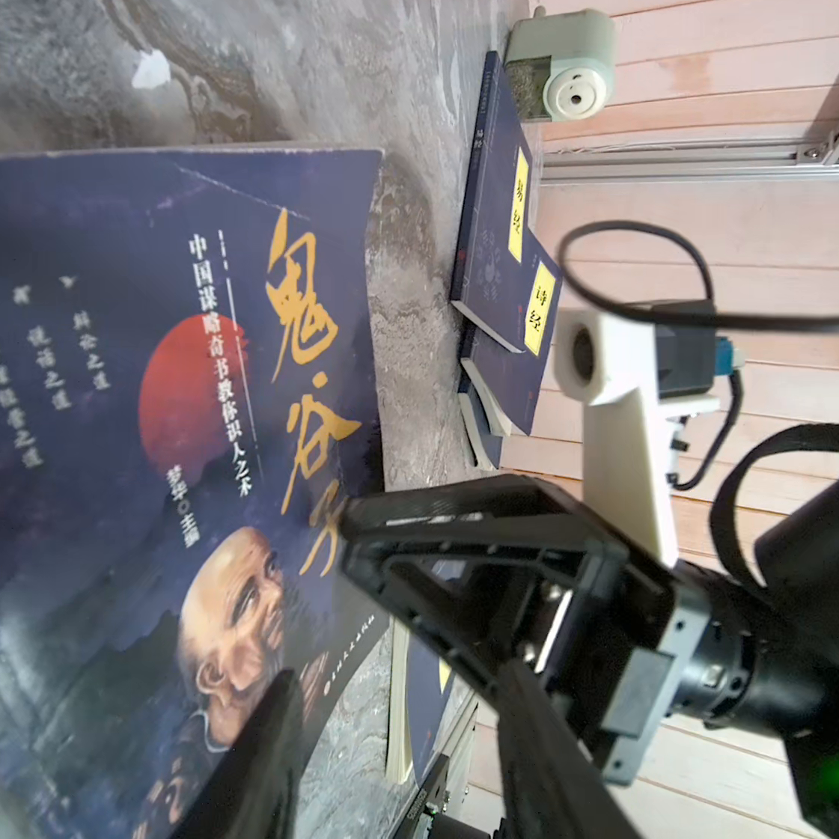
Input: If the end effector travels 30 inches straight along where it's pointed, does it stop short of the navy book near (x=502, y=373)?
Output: no
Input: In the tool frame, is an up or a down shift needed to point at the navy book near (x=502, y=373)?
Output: down
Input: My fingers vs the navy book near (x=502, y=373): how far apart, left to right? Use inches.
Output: right by 3.5 inches
